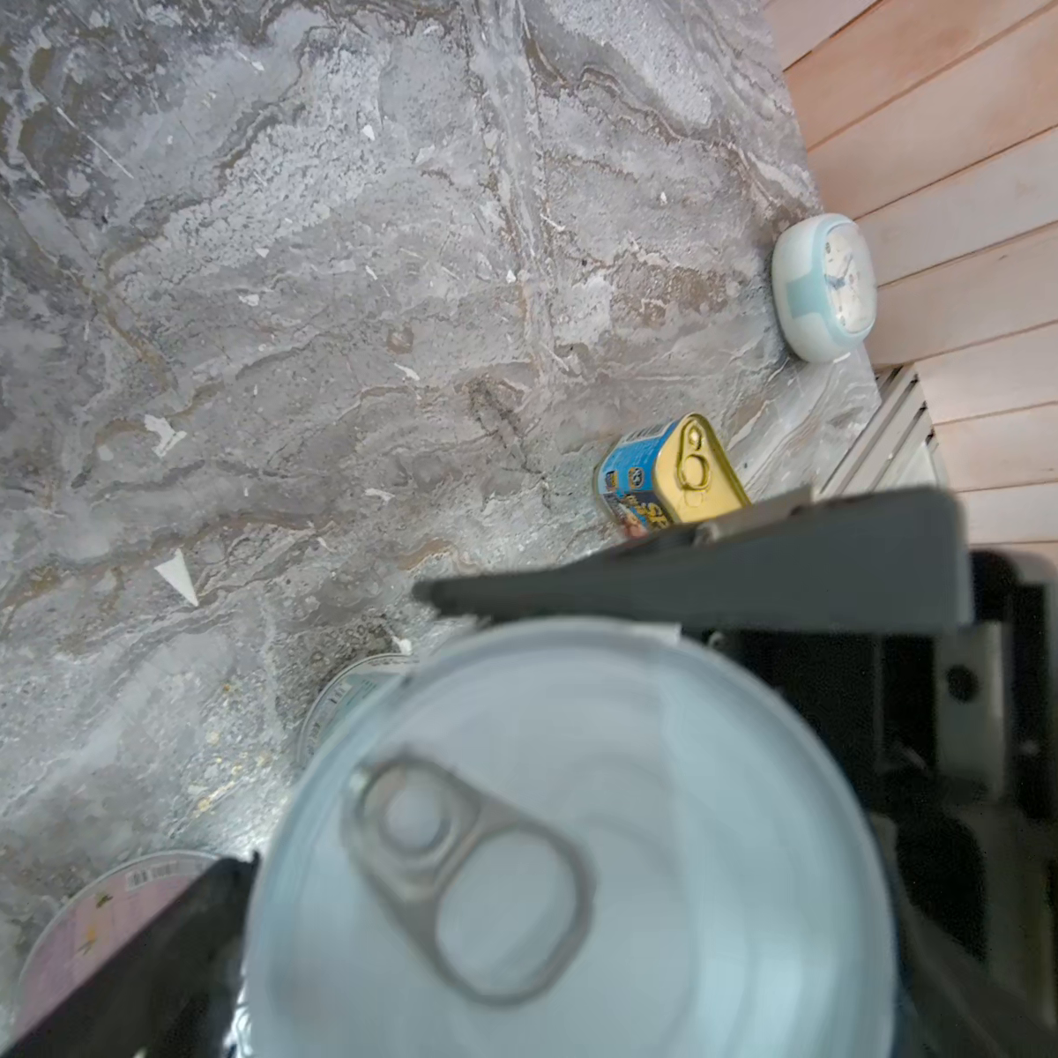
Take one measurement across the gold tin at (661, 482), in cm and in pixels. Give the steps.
Real span ≈ 7.2 cm
Edges: (606, 506), (727, 455)
Apparent span = √((727 − 606)² + (506 − 455)²) = 131 px
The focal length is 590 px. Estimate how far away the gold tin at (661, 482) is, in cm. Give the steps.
Distance = focal length × real span ÷ apparent span = 590 × 7.2 ÷ 131 = 32.4 cm
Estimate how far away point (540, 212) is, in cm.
32.0
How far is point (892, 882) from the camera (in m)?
0.084
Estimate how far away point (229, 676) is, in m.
0.227
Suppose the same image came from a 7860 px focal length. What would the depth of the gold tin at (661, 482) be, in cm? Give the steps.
Distance = focal length × real span ÷ apparent span = 7860 × 7.2 ÷ 131 = 432.0 cm
